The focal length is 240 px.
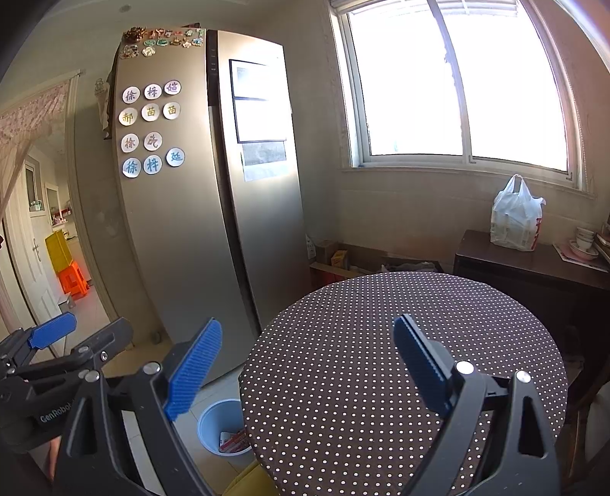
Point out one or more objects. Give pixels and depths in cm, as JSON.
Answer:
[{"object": "wrappers", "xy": [233, 443], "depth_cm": 63.4}, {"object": "desk", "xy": [381, 363], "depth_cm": 31.4}, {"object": "bin", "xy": [219, 428], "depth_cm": 68.2}]

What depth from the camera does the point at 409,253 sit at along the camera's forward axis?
4.510ft

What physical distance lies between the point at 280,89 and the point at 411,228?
1102mm

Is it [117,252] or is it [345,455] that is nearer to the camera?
[345,455]

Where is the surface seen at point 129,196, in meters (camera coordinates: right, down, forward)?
(-0.646, -0.195, 0.677)

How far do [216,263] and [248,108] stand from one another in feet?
2.462

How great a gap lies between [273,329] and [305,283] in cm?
104.6

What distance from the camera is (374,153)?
4.833ft

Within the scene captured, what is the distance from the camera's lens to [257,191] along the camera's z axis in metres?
1.098

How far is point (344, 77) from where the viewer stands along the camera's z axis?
126.8 cm

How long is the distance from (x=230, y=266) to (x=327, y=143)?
1.061 meters

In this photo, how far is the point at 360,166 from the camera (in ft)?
4.796

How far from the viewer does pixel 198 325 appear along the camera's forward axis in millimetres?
971

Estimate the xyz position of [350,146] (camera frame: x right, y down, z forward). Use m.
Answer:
(0.295, -0.661, 1.416)

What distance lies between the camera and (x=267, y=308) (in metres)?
1.259

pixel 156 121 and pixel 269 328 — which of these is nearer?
pixel 269 328

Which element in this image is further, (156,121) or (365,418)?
(156,121)

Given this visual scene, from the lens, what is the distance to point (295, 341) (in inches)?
15.32
